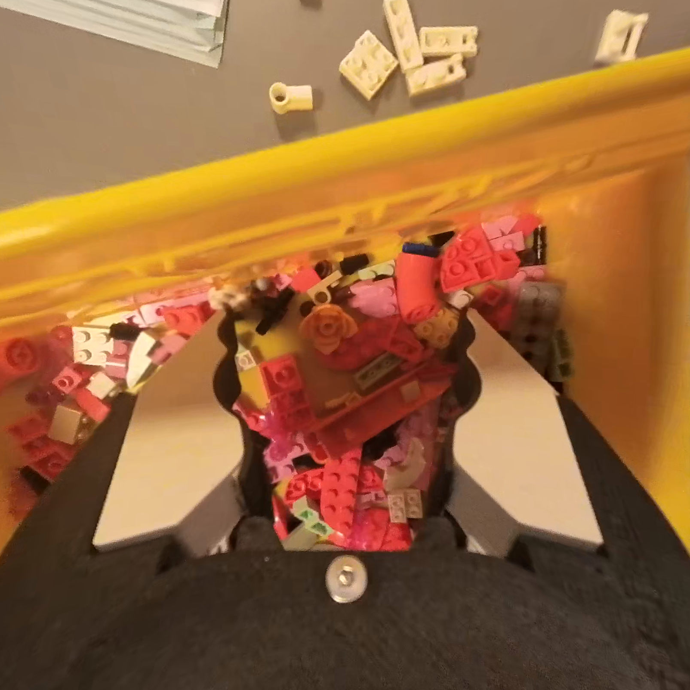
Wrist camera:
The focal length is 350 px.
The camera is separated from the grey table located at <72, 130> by 0.13 m.
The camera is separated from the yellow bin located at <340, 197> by 0.06 m.
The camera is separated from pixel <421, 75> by 0.13 m.
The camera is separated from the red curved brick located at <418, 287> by 0.14 m.
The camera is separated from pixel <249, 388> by 0.15 m.
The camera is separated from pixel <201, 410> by 0.08 m.
